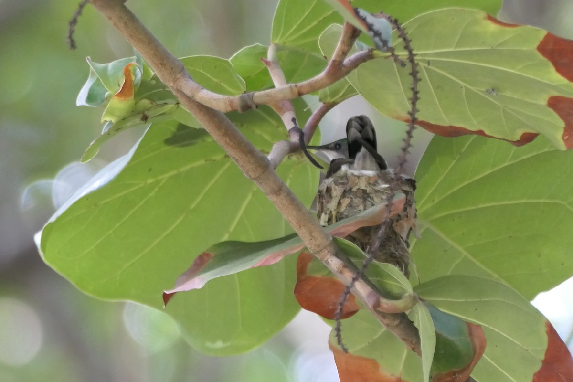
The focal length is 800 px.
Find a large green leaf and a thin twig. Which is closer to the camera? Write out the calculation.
Large green leaf: pixel (182, 226), depth ≈ 40.1 cm
Thin twig: pixel (394, 181), depth ≈ 28.3 cm
Depths: 28.3 < 40.1
Answer: thin twig
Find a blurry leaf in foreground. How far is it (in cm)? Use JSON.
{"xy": [264, 250], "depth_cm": 31.9}
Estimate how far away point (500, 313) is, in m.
0.33
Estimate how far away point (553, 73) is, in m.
0.30
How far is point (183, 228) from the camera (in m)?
0.40
